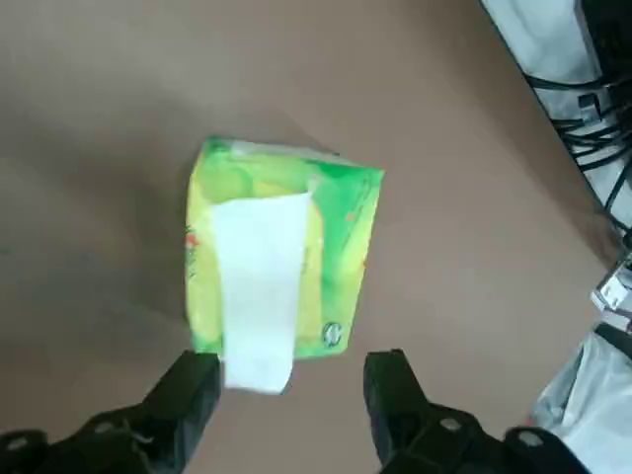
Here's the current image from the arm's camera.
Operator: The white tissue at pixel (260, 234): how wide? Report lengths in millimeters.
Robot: I'd estimate 45 millimeters.
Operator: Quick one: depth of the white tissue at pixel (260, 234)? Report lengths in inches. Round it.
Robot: The depth is 8 inches.
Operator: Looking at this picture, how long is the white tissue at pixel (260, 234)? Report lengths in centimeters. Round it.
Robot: Maybe 11 centimeters.
